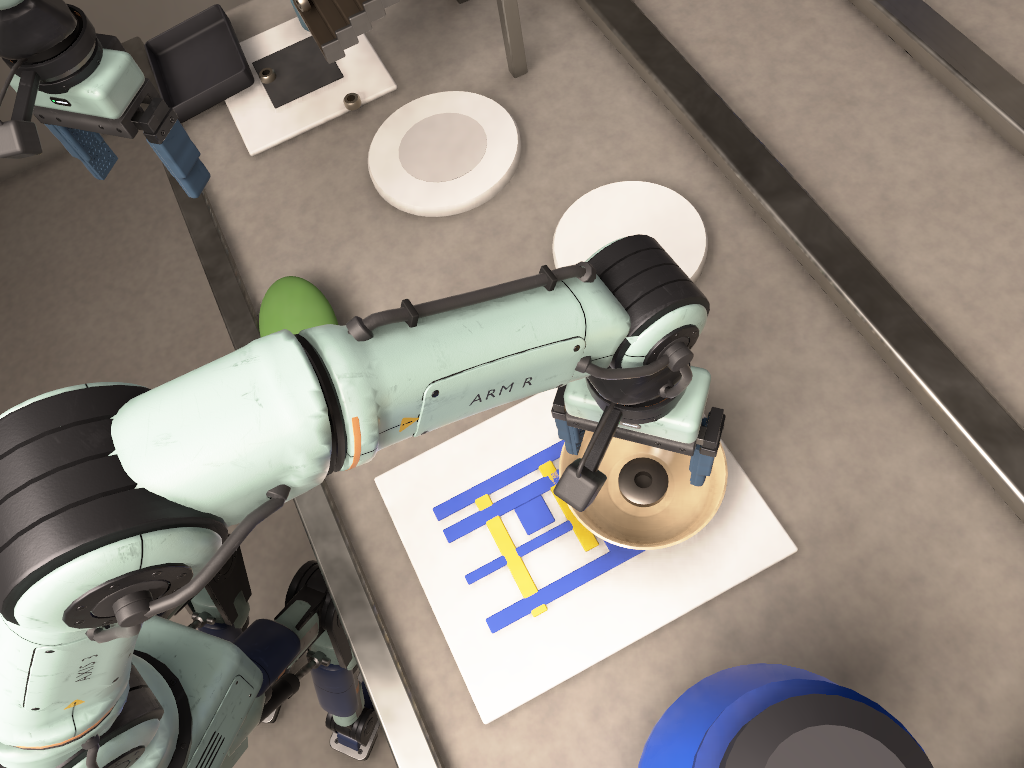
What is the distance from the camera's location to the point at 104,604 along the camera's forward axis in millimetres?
344

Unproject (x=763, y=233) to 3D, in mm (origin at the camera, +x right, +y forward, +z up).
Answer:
(275, 908, 165)

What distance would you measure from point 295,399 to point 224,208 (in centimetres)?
76.5

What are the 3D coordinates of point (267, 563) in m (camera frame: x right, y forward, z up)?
(-0.475, 1.609, -0.348)

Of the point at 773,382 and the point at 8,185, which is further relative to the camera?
the point at 8,185

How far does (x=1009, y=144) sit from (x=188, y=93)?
1.019m

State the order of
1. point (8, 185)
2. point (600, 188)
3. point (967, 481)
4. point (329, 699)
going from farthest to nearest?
point (8, 185), point (329, 699), point (600, 188), point (967, 481)

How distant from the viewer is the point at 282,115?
3.538 ft

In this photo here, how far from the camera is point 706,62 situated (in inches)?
40.62

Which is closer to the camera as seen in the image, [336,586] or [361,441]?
[361,441]

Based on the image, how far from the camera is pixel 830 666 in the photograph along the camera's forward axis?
0.704 metres

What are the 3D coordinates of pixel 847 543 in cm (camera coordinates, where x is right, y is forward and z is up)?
(30.3, 74.7, -14.4)

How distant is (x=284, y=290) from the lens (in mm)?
907

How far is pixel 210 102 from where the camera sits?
109.8cm

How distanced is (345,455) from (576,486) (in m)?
0.193

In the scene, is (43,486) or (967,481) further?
(967,481)

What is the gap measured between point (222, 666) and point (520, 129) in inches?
27.14

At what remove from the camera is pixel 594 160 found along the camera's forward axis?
3.233 feet

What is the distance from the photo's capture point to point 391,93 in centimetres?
108.1

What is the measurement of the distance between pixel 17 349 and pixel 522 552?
165.2 centimetres

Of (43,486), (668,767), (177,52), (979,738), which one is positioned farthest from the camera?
(177,52)

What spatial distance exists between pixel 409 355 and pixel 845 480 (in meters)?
0.540

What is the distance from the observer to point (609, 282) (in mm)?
461
